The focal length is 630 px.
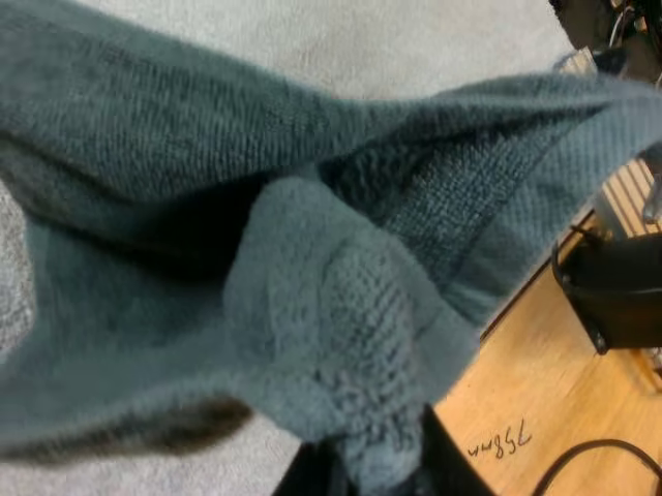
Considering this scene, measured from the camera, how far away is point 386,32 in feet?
1.54

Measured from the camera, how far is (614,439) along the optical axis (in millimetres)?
570

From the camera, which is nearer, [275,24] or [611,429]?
[275,24]

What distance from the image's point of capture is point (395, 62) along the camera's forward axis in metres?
0.47

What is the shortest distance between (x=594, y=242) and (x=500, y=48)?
184mm

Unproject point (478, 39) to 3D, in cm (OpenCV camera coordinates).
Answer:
(11.0, -18.2, 52.4)

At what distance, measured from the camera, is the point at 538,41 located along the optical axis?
22.36 inches

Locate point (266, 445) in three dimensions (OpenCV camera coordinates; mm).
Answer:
(-48, 113, 383)

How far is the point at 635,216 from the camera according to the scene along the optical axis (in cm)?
58.1

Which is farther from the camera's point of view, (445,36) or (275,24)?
(445,36)

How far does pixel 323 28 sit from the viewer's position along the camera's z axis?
437 mm

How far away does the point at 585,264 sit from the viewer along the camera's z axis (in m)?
0.53

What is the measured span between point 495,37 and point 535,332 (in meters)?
0.25

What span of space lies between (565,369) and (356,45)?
322 millimetres

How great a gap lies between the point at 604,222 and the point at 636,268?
101mm

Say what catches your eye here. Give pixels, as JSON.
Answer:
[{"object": "cloth", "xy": [341, 342]}]

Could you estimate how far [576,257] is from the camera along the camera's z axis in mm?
546

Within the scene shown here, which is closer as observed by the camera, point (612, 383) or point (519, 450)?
point (519, 450)
